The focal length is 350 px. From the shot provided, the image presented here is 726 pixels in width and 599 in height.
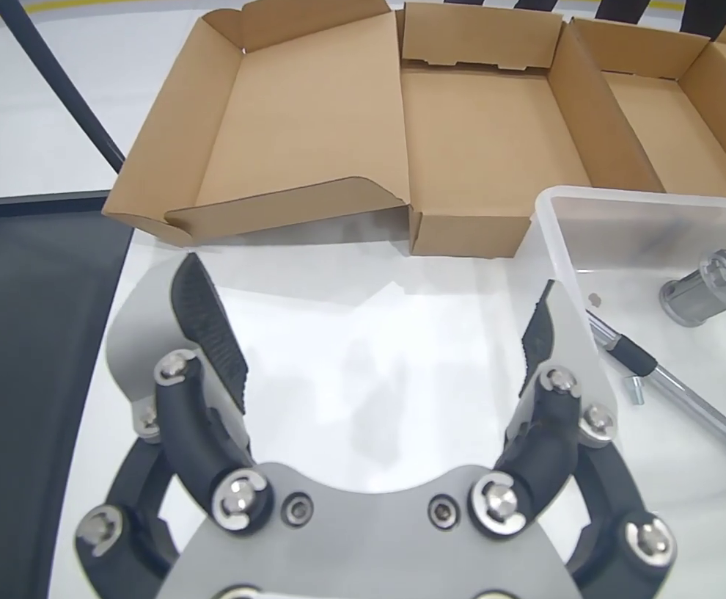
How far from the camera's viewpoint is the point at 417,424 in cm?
27.0

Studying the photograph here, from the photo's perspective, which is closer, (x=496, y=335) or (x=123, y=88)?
(x=496, y=335)

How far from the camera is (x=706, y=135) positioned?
415 millimetres

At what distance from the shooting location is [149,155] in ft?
0.99

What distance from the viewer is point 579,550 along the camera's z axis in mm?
77

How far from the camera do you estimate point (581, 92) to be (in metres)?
0.37

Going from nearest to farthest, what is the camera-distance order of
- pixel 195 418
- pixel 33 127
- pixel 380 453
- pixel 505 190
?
pixel 195 418
pixel 380 453
pixel 505 190
pixel 33 127

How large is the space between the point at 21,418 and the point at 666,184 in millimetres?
827

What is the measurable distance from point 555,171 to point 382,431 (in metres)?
0.32

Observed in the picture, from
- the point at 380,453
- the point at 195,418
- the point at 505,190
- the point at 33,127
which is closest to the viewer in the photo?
the point at 195,418

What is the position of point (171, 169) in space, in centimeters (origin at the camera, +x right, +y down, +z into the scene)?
(-18.4, -12.4, 31.8)

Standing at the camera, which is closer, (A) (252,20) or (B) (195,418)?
(B) (195,418)

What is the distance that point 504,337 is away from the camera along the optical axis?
0.974 feet

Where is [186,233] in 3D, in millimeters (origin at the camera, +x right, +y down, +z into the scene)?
(-155, -58, 299)

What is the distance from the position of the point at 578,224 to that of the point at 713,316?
184mm

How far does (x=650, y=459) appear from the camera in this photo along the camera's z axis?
266 mm

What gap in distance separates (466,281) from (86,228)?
0.57 m

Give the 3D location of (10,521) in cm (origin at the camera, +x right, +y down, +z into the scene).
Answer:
(-40.5, 25.8, 37.6)

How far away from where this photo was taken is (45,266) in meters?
0.49

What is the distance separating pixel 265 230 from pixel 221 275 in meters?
0.06

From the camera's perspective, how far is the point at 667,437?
27.4 cm

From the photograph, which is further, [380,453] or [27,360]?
[27,360]

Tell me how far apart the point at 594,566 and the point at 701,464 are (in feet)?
0.98
